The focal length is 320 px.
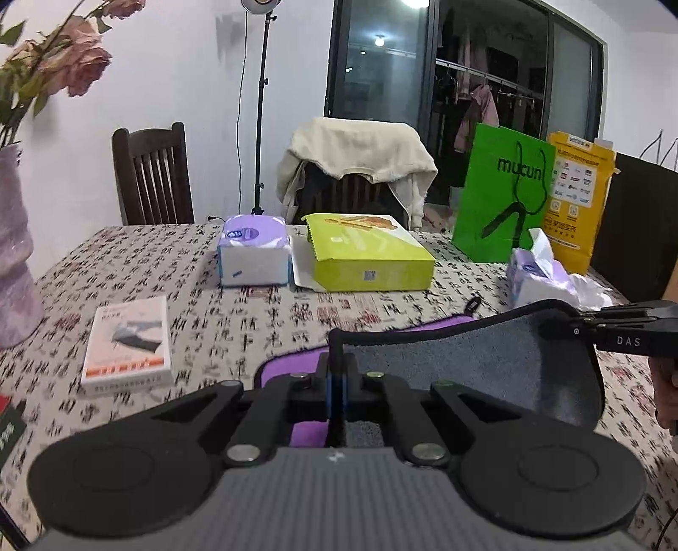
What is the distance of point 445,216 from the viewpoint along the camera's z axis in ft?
9.951

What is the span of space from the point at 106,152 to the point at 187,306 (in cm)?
54.8

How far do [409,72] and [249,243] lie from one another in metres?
1.961

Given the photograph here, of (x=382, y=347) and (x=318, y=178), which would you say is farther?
(x=318, y=178)

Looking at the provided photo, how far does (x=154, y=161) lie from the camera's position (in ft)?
2.629

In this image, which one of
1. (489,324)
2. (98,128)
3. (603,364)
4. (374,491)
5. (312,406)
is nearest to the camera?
(374,491)

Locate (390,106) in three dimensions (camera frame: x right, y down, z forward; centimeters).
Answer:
(35.3, -116.2, 183.8)

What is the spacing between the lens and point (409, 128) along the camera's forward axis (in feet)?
4.233

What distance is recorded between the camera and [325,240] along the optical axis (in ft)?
1.503

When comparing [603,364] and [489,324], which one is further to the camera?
[603,364]

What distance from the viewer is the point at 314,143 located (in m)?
1.207

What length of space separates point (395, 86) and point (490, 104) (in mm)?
1055

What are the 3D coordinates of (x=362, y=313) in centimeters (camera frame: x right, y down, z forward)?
(3.2, 3.9, 39.9)

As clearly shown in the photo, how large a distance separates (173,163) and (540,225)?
1.110 metres

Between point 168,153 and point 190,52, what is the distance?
1.623 feet

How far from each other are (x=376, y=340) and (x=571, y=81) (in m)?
2.958

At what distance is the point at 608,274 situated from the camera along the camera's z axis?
58.7cm

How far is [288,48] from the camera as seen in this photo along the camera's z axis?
138.8 cm

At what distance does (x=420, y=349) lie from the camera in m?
0.196

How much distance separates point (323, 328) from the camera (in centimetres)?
36.3

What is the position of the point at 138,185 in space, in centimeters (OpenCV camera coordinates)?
(-55.0, -27.0, 72.1)

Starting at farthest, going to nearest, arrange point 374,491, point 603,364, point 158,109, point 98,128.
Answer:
point 158,109
point 98,128
point 603,364
point 374,491

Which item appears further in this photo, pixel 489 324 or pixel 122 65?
pixel 122 65
